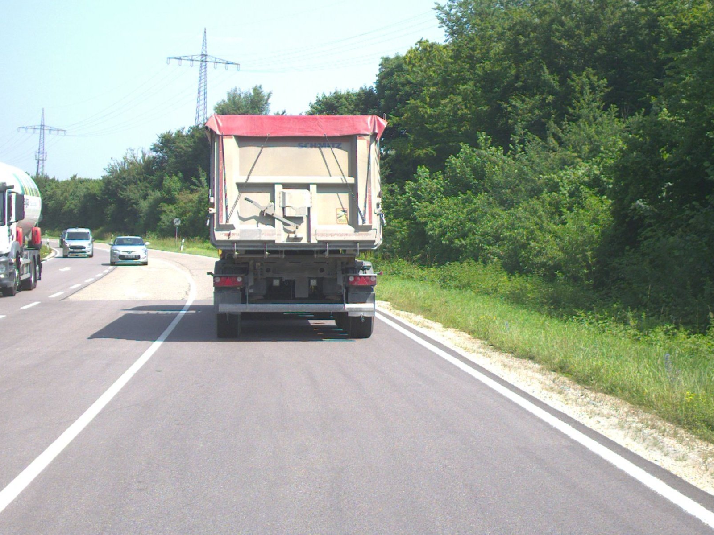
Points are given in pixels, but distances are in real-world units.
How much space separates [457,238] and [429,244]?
34.3ft

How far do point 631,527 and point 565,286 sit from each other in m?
26.2

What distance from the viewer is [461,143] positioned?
73122 mm

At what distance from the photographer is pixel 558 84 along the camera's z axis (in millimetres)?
63029

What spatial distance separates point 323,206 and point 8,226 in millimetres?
19033

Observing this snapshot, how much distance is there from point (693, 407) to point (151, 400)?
4.97m

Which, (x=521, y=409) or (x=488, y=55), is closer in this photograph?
(x=521, y=409)

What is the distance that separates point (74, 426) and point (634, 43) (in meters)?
52.1

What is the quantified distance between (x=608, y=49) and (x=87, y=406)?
50.9 m

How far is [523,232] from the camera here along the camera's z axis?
41.5 metres

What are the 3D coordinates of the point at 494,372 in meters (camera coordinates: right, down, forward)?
(1.60, 1.22, 17.76)

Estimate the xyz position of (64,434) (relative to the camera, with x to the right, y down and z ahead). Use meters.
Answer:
(-2.27, 1.29, 11.87)

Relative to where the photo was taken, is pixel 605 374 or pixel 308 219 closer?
pixel 605 374

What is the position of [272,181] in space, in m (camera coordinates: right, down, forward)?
(-1.22, -1.23, 21.99)

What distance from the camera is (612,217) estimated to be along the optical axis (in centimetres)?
3720

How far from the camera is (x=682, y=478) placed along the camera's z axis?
33.0 feet

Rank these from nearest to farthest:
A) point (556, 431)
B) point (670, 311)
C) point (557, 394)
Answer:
1. point (556, 431)
2. point (557, 394)
3. point (670, 311)

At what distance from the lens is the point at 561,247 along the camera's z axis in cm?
3953

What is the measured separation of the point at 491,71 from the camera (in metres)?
67.7

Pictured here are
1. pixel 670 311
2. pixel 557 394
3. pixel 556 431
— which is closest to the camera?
pixel 556 431

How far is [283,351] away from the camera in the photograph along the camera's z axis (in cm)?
2040

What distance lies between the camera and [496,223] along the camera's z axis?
49.6 metres

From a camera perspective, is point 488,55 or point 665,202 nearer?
point 665,202
